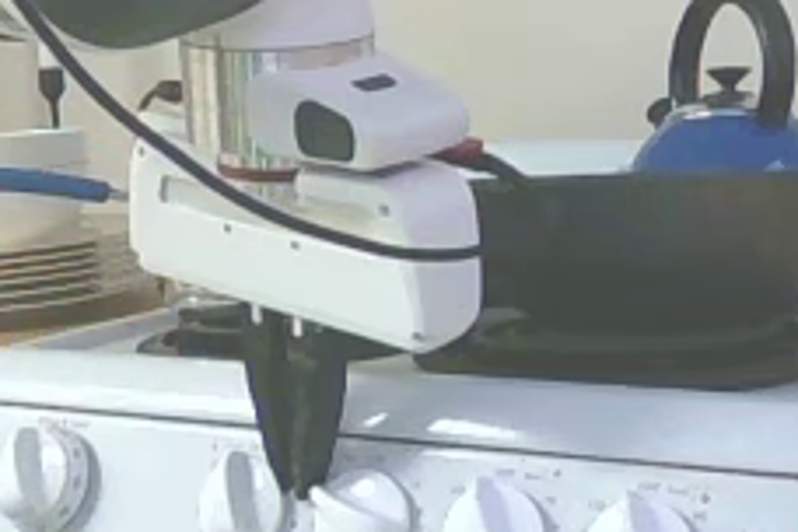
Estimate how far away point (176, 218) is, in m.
0.667
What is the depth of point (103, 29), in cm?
51.2
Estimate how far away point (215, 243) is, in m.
0.651
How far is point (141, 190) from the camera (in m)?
0.680
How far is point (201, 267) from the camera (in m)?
0.662
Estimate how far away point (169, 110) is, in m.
0.674
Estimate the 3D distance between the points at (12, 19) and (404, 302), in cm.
19.1
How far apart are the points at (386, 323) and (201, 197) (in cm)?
12.5
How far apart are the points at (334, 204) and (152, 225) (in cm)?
13.1
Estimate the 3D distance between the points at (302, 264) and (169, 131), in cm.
10.2
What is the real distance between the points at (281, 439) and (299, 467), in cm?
1.6
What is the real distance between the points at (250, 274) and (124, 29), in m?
0.159
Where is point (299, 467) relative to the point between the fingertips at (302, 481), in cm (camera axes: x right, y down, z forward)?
0.0, -1.0, -1.8
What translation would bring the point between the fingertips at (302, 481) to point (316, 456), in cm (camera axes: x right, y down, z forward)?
0.8, -1.4, -1.4
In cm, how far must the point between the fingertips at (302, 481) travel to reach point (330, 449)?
2.3
